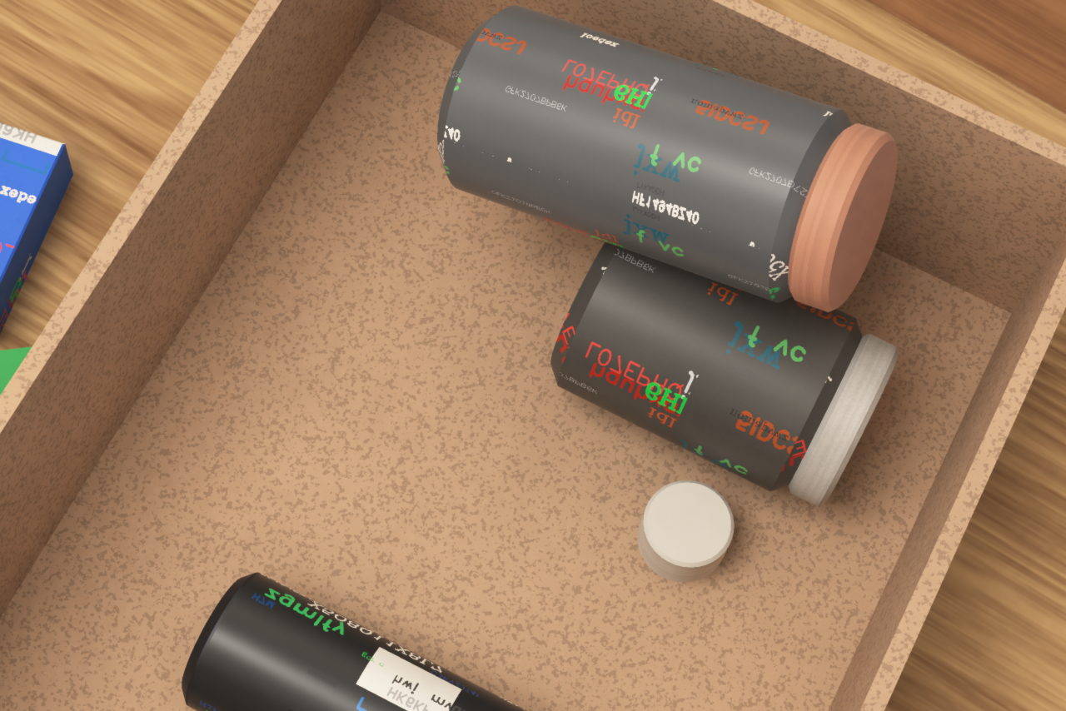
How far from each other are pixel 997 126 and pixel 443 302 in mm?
226

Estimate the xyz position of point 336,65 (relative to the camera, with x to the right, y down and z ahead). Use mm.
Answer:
(-79, -117, 897)

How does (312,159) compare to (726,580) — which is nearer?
(726,580)

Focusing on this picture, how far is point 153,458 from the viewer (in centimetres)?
84.4

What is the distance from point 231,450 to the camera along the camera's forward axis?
847 mm

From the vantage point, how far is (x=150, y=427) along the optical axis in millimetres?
848

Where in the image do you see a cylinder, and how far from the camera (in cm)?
(685, 531), 82.4 cm

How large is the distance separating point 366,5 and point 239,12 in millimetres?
59

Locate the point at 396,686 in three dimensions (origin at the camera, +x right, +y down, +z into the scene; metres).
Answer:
(-0.047, 0.114, 0.764)

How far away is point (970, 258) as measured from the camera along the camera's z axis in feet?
2.853

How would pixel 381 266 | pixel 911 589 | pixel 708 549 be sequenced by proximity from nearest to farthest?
pixel 911 589
pixel 708 549
pixel 381 266

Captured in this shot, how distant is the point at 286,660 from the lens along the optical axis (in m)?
0.764

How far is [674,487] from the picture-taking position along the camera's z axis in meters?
0.830

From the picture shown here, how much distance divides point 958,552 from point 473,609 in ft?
0.617

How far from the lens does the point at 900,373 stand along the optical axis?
878 mm

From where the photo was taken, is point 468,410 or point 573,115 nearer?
point 573,115

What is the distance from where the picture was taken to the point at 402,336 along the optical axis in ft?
2.852

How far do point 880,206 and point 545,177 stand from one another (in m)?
0.118
